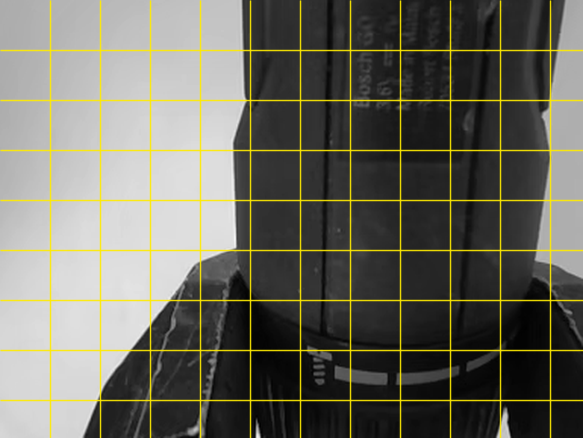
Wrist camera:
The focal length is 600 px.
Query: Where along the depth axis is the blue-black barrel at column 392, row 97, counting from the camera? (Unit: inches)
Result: ~2.3 inches
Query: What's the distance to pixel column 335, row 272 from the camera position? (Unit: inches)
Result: ~2.6 inches
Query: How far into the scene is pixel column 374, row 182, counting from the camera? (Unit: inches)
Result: ~2.4 inches
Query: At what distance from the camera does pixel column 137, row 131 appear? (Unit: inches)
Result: ~5.1 inches
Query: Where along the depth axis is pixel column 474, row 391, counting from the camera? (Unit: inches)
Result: ~2.8 inches
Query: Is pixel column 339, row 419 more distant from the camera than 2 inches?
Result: Yes
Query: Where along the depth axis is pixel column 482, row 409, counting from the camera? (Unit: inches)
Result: ~3.0 inches
